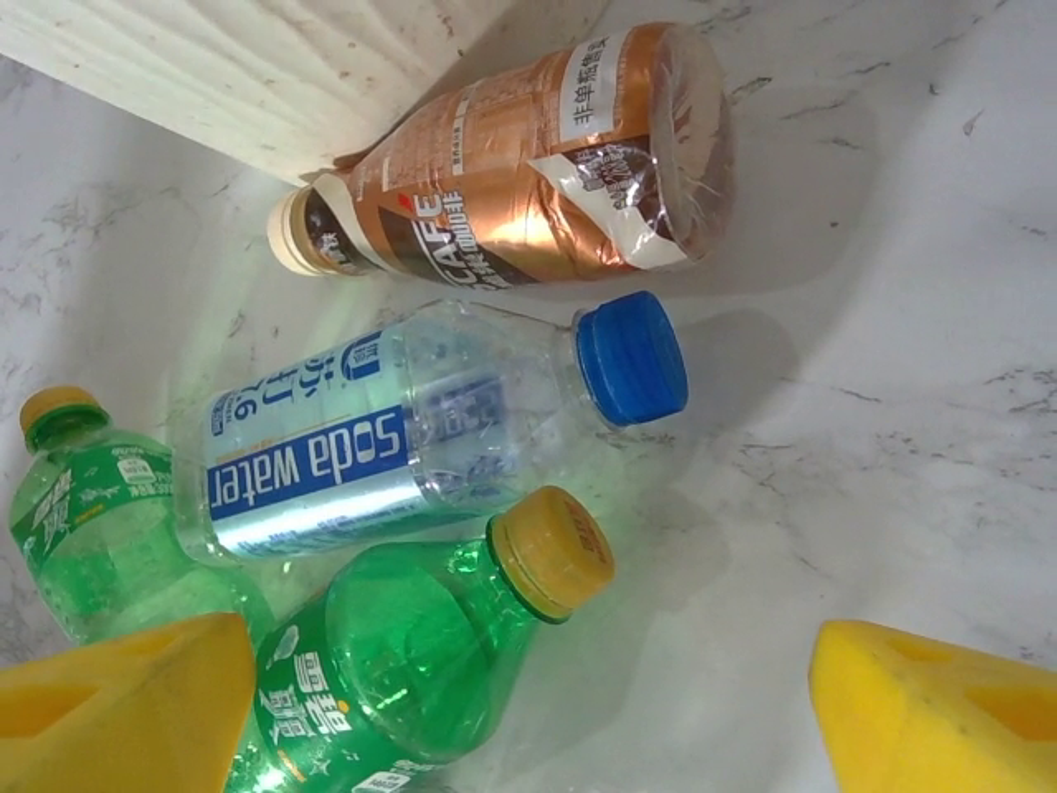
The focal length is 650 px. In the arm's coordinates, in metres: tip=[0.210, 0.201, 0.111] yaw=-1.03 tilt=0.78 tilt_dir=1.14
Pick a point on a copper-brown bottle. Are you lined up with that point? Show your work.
Copper-brown bottle: at (529, 157)
Going straight down, the gripper lands at: (708, 594)
Gap right in the image ≈ -0.021 m
Gap up in the image ≈ 0.103 m
Image right, in the arm's axes = (cos(yaw), sin(yaw)) = (cos(-1.03), sin(-1.03)) = (0.515, -0.857)
Image up, in the arm's axes = (-sin(yaw), cos(yaw)) = (0.857, 0.515)
Move = gap right · image right + gap up · image up = -0.021 · (0.515, -0.857) + 0.103 · (0.857, 0.515) = (0.077, 0.071) m
New position = tip + move = (0.210, 0.201) + (0.077, 0.071) = (0.287, 0.272) m
Distance to move = √(0.077² + 0.071²) = 0.105 m
Lined up (within 0.02 m)? 0.105 ≥ 0.02, so no
